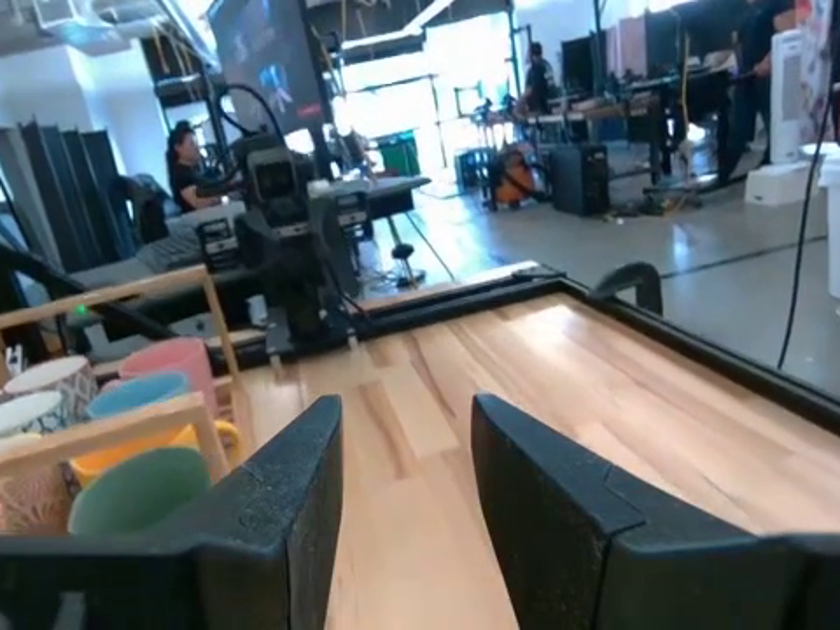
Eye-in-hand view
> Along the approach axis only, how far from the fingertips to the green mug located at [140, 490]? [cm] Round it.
I'd say 22 centimetres.
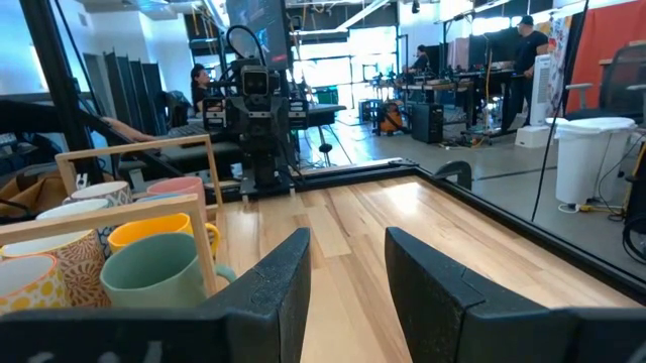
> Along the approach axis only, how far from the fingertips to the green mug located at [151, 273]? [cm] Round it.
I'd say 19 centimetres.
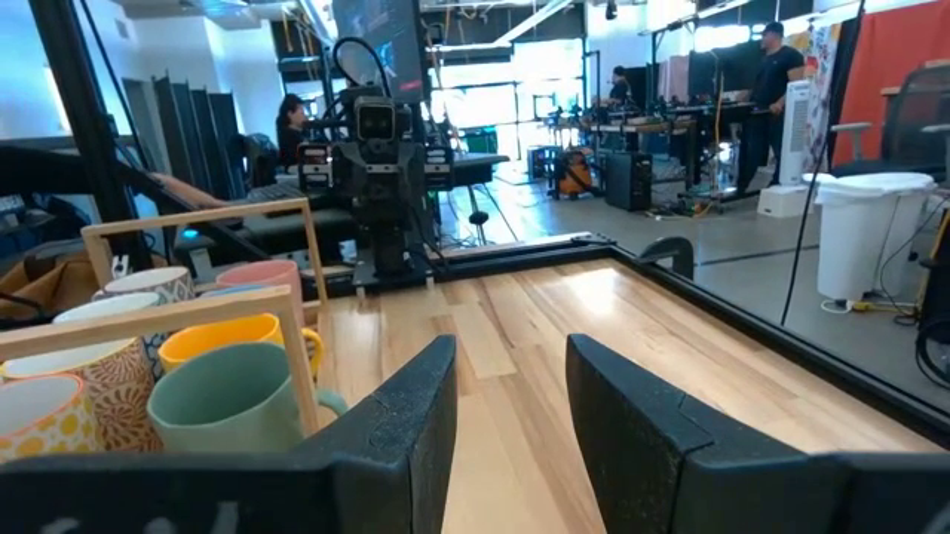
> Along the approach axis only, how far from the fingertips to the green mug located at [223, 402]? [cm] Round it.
I'd say 19 centimetres.
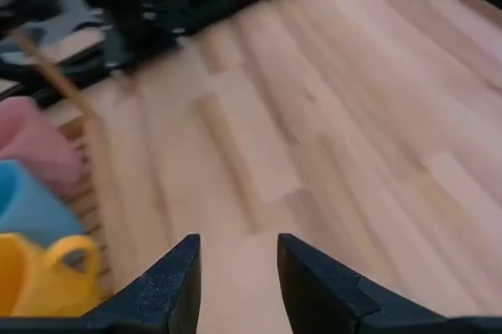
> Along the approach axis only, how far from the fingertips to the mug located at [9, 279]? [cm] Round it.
I'd say 14 centimetres.
